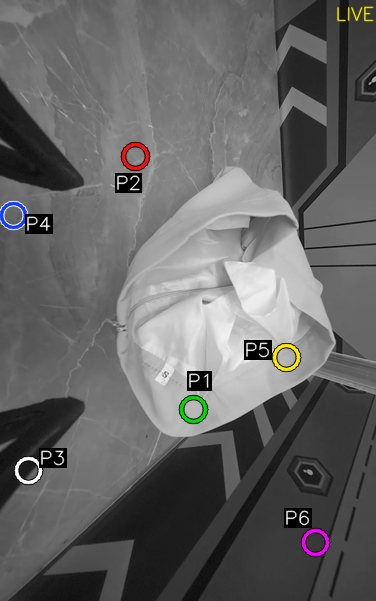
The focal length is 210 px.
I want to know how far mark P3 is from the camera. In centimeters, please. 6.3
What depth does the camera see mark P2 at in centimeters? 18.9
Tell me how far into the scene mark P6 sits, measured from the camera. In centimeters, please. 20.6
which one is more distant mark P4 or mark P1 mark P1
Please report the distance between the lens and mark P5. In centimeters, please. 23.0
